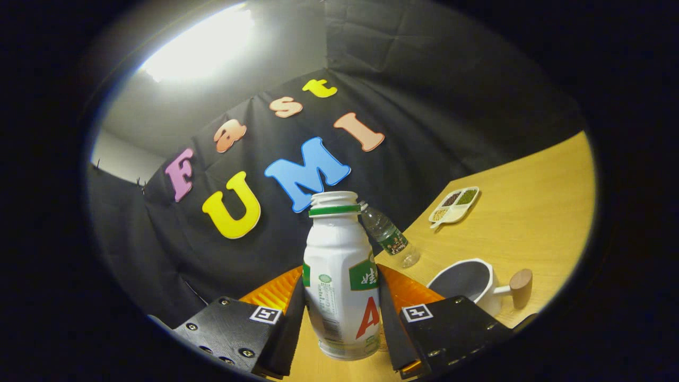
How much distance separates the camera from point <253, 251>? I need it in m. Depth: 0.673 m.
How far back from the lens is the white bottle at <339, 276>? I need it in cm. Estimated at 9.3 cm.
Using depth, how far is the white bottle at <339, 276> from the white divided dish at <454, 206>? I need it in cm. They're about 48.4 cm apart.
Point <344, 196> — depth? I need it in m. Depth: 0.107 m.
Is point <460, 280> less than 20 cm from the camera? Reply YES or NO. YES
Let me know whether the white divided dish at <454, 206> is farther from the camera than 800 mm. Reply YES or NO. NO
